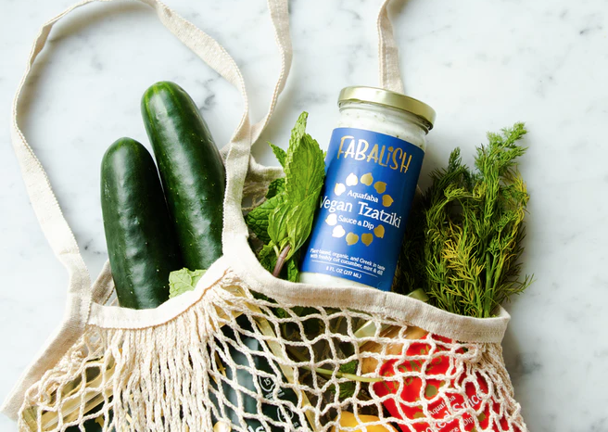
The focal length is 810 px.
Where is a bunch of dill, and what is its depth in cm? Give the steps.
Position in the image: (469, 231)
Edges: (443, 307), (504, 129)
Apparent size = √((504 − 443)² + (307 − 129)²) = 188 px
Physical size ≈ 12.6 cm
Depth = focal length × physical size ÷ apparent size = 810 × 12.6 ÷ 188 = 54.3 cm
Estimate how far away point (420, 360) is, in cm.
50.1
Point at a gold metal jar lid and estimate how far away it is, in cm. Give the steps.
Position in the image: (389, 101)
Edges: (342, 89), (436, 114)
Apparent size = √((436 − 342)² + (114 − 89)²) = 97 px
Physical size ≈ 6.0 cm
Depth = focal length × physical size ÷ apparent size = 810 × 6.0 ÷ 97 = 50.1 cm
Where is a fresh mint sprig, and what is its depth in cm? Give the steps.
Position in the image: (290, 201)
Edges: (273, 273), (307, 114)
Apparent size = √((307 − 273)² + (273 − 114)²) = 163 px
Physical size ≈ 10.2 cm
Depth = focal length × physical size ÷ apparent size = 810 × 10.2 ÷ 163 = 50.7 cm
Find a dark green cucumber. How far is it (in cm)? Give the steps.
Position in the image: (186, 171)
Edges: (164, 82), (209, 267)
Apparent size = √((209 − 164)² + (267 − 82)²) = 190 px
Physical size ≈ 12.7 cm
Depth = focal length × physical size ÷ apparent size = 810 × 12.7 ÷ 190 = 54.1 cm
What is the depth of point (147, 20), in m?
0.604
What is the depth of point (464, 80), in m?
0.588
